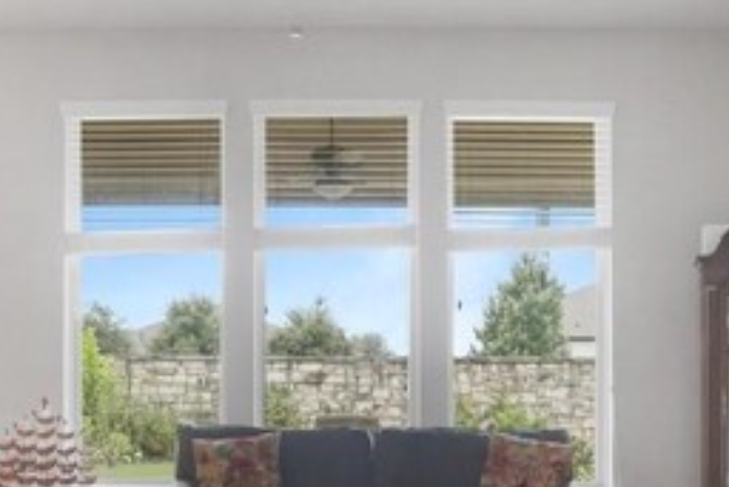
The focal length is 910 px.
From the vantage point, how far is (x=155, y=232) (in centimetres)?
523

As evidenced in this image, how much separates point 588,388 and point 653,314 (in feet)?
1.78

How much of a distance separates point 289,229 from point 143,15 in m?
1.38

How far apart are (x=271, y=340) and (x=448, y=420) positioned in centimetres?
109

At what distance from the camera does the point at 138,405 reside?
5.15 meters

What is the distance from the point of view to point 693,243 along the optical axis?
511 cm

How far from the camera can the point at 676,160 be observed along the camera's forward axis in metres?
5.18

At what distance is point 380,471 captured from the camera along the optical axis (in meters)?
4.57

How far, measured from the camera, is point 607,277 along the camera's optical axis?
514cm

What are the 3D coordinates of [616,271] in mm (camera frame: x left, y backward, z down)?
(-1394, -5104, 173)

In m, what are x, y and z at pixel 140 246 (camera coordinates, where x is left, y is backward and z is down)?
(1.28, -5.21, 0.03)

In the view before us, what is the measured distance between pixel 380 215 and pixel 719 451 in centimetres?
218

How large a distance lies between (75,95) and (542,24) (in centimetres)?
264

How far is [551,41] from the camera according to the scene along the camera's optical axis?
5270 mm

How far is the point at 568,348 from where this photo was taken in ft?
16.8

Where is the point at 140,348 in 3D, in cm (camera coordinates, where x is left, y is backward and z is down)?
(129, -518, 62)

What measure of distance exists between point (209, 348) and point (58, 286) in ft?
3.01

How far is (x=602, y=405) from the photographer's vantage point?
5.06 m
